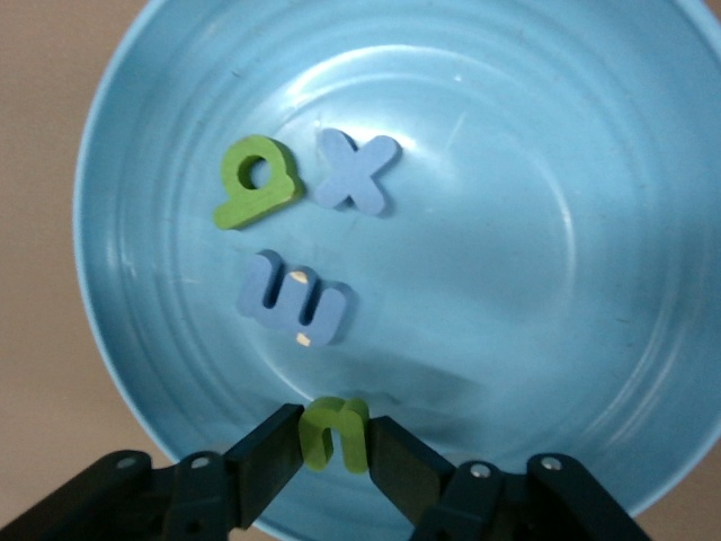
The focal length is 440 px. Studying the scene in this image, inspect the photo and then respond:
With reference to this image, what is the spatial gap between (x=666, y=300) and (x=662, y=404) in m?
0.03

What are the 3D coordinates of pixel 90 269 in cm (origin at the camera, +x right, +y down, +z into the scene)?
(-9.1, -0.2, 14.4)

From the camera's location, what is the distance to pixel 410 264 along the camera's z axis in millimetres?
143

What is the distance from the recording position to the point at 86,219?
0.14m

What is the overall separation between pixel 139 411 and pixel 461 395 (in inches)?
4.42

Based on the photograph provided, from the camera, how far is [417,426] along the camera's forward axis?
0.16 meters

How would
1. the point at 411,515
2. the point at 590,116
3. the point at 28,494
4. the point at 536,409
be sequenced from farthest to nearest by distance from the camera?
1. the point at 28,494
2. the point at 536,409
3. the point at 590,116
4. the point at 411,515

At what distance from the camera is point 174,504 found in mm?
92

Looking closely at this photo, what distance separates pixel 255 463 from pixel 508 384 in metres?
0.08

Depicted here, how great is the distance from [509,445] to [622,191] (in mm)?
88

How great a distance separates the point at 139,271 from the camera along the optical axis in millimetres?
154

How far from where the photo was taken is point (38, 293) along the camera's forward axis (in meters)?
0.18

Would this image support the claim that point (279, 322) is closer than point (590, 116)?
No

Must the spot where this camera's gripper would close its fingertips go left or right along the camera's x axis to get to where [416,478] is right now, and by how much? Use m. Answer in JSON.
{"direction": "right", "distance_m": 0.024}

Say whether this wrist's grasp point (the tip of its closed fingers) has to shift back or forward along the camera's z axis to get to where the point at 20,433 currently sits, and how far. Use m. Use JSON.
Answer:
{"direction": "forward", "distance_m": 0.043}

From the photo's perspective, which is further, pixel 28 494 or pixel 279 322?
pixel 28 494

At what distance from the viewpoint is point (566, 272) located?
5.24 inches

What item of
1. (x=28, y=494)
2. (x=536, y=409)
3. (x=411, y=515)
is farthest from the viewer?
(x=28, y=494)

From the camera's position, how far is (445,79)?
0.13 meters

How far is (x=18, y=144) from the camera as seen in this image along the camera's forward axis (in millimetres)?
168

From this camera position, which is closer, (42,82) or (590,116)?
(590,116)

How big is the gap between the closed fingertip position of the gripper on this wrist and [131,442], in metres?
0.10

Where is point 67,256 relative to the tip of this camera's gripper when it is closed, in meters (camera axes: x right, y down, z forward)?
(-0.111, -0.070, 0.012)

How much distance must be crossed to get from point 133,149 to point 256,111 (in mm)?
42

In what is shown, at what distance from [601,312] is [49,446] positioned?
0.802ft

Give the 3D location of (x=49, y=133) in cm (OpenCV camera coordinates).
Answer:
(-12.0, -5.4, 16.4)

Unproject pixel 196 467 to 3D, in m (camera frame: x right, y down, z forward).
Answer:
(-0.042, 0.048, 0.108)
